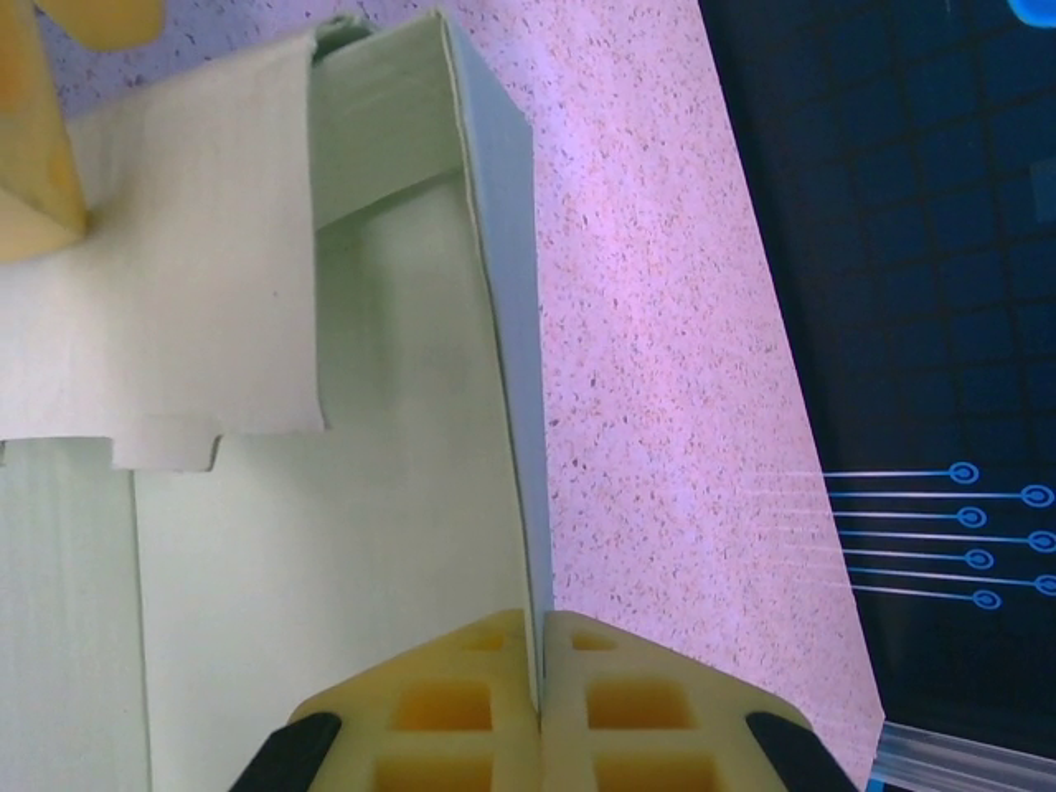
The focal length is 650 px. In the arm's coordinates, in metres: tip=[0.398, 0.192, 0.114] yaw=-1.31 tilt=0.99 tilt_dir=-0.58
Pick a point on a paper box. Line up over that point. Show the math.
Paper box: at (167, 626)
Where the gripper would land: (232, 579)
Gap right in the picture ≈ -0.020 m
Gap up in the picture ≈ -0.007 m
Picture right, in the arm's axes = (cos(yaw), sin(yaw)) = (cos(-1.31), sin(-1.31)) = (0.258, -0.966)
Picture up, in the arm's axes = (-sin(yaw), cos(yaw)) = (0.966, 0.258)
Move = gap right · picture right + gap up · picture up = -0.020 · (0.258, -0.966) + (-0.007) · (0.966, 0.258) = (-0.012, 0.018) m
New position = tip + move = (0.398, 0.192) + (-0.012, 0.018) = (0.386, 0.210) m
Distance to move = √((-0.012)² + 0.018²) = 0.022 m
Lined up to begin with (within 0.02 m)? 0.022 ≥ 0.02, so no
